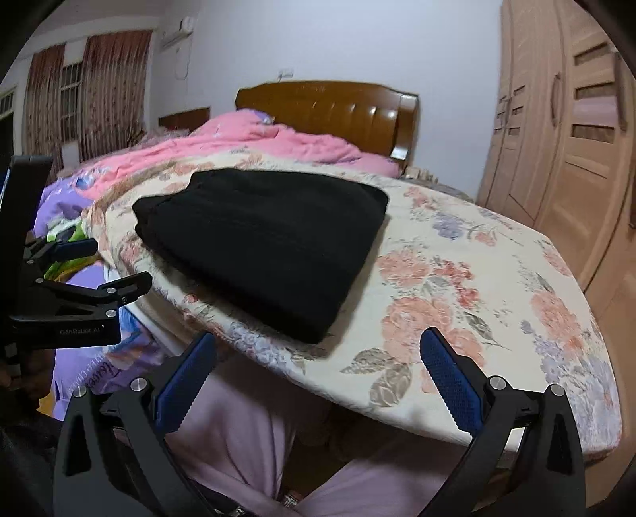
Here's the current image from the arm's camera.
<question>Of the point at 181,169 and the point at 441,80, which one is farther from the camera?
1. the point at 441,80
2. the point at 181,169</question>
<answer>1</answer>
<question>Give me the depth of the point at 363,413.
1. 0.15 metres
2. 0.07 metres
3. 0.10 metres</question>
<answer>1</answer>
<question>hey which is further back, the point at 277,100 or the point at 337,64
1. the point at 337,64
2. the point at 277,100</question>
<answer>2</answer>
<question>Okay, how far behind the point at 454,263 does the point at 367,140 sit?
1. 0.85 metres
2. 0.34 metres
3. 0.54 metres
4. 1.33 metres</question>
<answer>4</answer>
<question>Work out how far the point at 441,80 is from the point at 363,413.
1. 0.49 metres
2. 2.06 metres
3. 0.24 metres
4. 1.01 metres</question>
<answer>2</answer>
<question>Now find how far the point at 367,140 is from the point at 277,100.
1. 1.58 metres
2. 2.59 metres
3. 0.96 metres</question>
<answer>3</answer>
